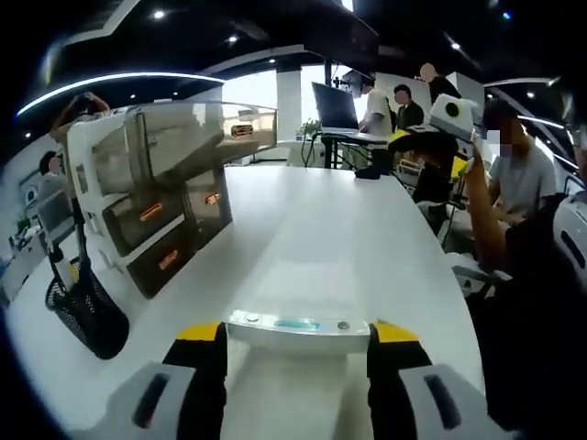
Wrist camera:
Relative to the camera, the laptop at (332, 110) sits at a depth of 29 inches.
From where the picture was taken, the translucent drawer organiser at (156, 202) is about 7 inches away.
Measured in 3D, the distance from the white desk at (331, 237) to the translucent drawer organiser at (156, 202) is 10 inches.
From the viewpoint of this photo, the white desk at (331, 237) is 12 inches away.
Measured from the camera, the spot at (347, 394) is 4 inches away.
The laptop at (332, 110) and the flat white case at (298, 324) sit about 35 inches from each other.
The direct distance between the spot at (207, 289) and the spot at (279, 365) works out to 5 inches.
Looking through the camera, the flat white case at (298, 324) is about 4 inches away.
